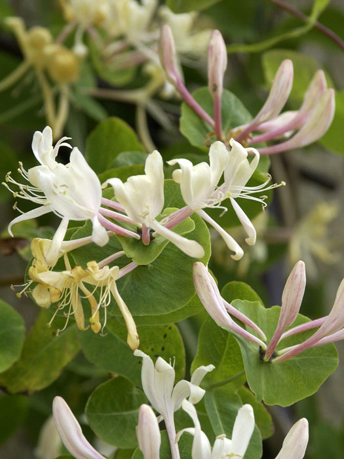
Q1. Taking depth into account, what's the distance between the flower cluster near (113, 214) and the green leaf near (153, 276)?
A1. About 3.0 cm.

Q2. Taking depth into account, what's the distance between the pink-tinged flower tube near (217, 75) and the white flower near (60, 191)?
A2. About 12.1 cm.

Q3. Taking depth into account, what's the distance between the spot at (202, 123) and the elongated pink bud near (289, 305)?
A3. About 11.7 cm.

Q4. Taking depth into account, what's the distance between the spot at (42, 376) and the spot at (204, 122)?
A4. About 13.7 cm.

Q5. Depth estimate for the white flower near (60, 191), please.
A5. 29.8 cm.

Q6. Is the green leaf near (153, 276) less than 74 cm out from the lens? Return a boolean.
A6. true

